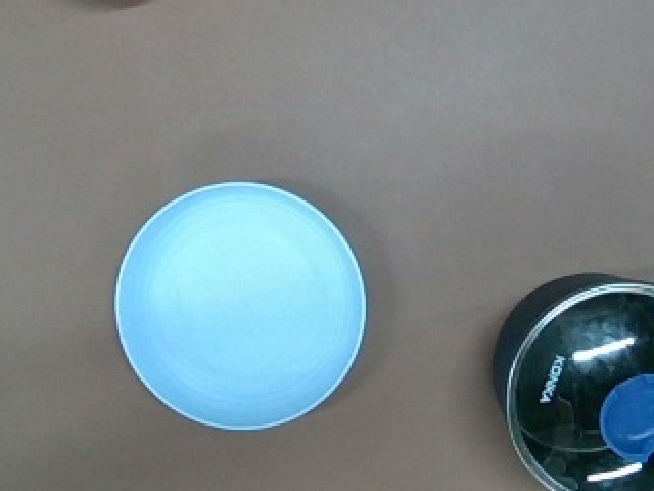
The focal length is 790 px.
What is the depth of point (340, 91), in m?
0.641
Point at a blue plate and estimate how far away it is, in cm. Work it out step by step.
Position in the image: (242, 299)
Edges: (115, 305), (364, 305)
Size in pixels = 364 - 115 = 249 px
Physical size: about 20.1 cm
Depth = focal length * physical size / size in pixels = 790 * 20.1 / 249 = 63.8 cm
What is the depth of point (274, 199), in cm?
63.8
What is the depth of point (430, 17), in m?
0.635
